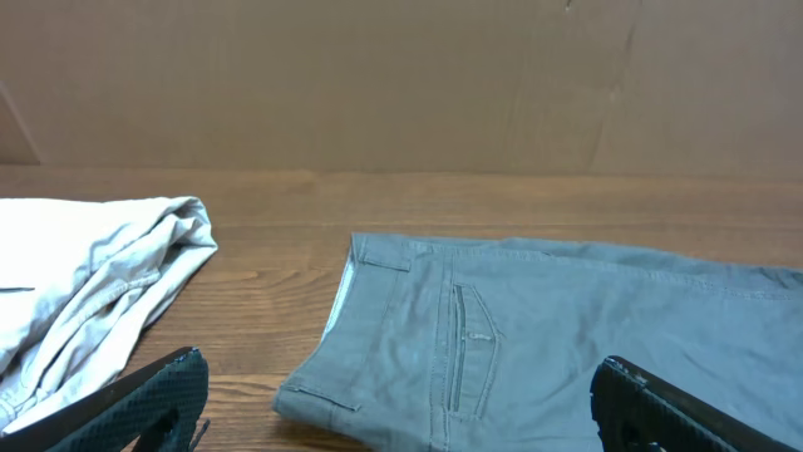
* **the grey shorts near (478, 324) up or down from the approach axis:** down
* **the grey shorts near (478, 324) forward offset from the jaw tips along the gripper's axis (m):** 0.200
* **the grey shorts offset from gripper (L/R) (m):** 0.064 right
